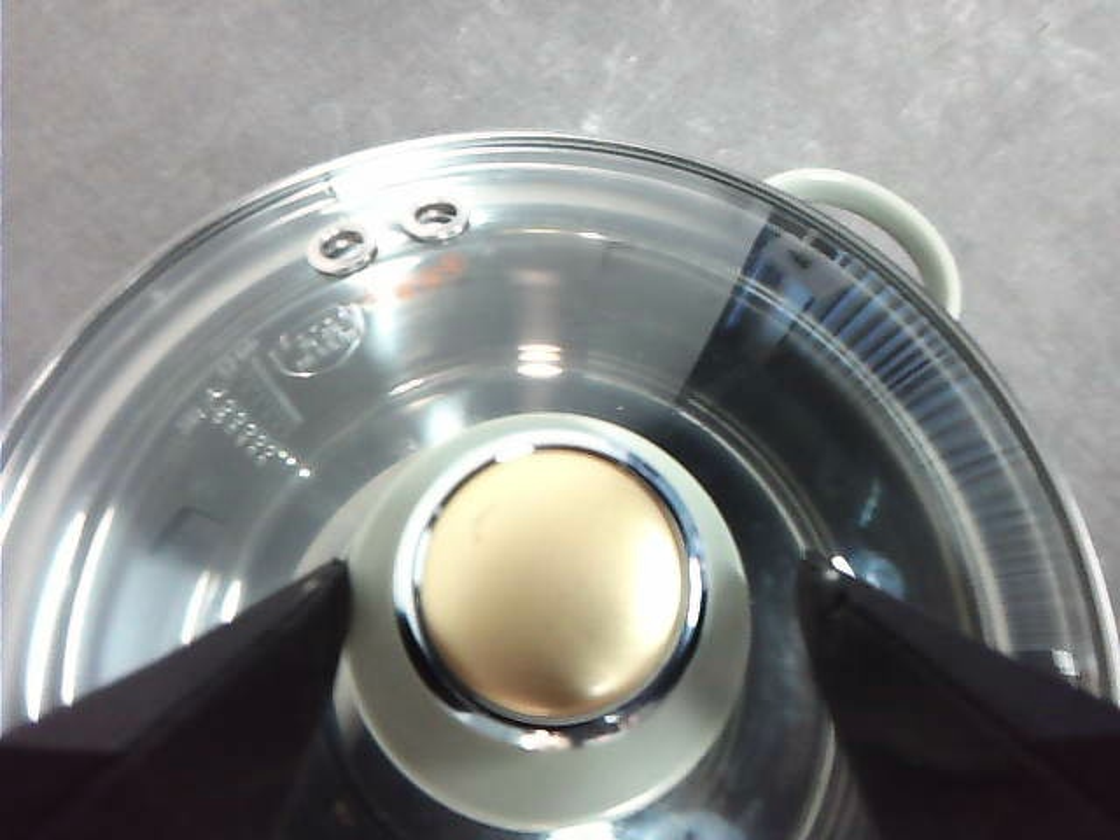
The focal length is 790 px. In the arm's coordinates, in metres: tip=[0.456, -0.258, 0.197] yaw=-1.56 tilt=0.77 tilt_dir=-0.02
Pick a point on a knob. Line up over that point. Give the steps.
Knob: pixel (555, 587)
Spot straight below the gripper: (572, 581)
Gap right in the image ~ -0.003 m
Gap up in the image ~ -0.004 m
Image right, in the arm's axes = (cos(yaw), sin(yaw)) = (cos(-1.56), sin(-1.56)) = (0.011, -1.000)
Image up, in the arm's axes = (-sin(yaw), cos(yaw)) = (1.000, 0.011)
Move = gap right * image right + gap up * image up = -0.003 * (0.011, -1.000) + (-0.004) * (1.000, 0.011) = (-0.004, 0.003) m
New position = tip + move = (0.456, -0.258) + (-0.004, 0.003) = (0.452, -0.255) m
Distance to move = sqrt((-0.004)**2 + 0.003**2) = 0.005 m
Lined up already (within 0.02 m)? 0.005 < 0.02, so yes
